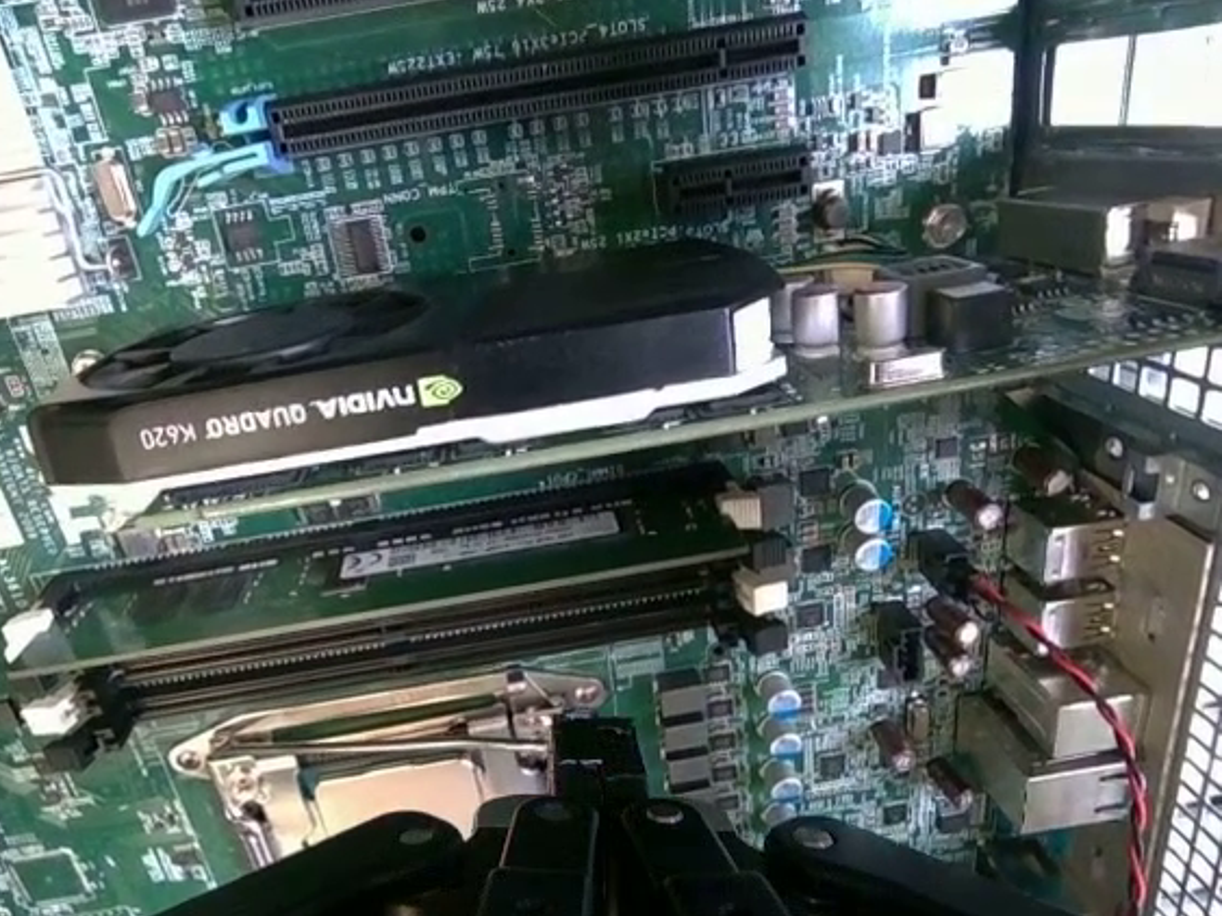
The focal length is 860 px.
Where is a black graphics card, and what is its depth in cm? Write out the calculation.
Location: (602, 339)
Opposite edges: (32, 433), (766, 312)
Apparent size = sqrt((766 - 32)**2 + (433 - 312)**2) = 744 px
Physical size ~ 8.5 cm
Distance = focal length * physical size / apparent size = 860 * 8.5 / 744 = 9.8 cm
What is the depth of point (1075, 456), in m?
0.181
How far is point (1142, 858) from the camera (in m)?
0.187
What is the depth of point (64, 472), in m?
0.099
